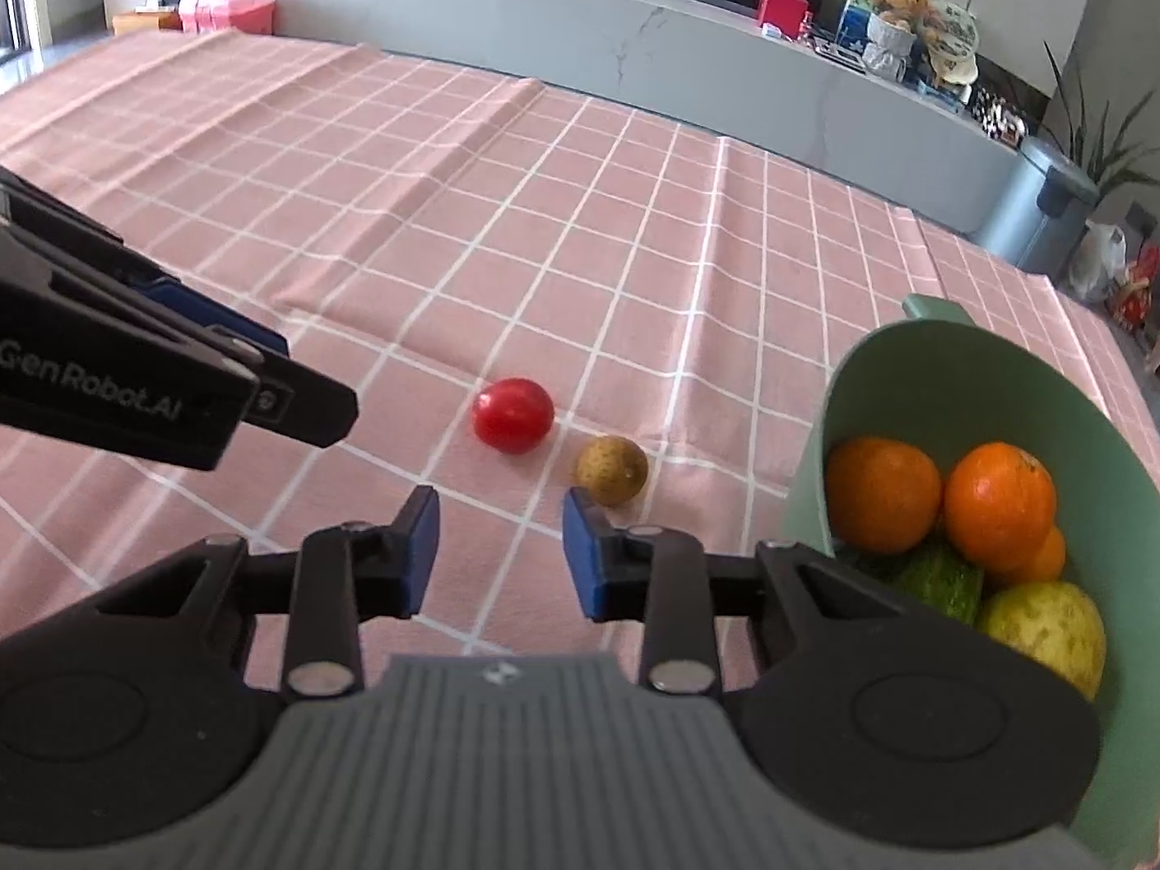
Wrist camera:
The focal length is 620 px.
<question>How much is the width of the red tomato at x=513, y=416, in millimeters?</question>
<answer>28 millimeters</answer>
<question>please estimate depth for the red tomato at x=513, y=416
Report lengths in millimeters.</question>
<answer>213 millimeters</answer>
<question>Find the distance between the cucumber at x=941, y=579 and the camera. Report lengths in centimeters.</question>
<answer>14.6 centimeters</answer>
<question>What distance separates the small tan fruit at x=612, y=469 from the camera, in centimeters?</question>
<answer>19.9 centimeters</answer>
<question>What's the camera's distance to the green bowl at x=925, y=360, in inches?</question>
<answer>7.2 inches</answer>
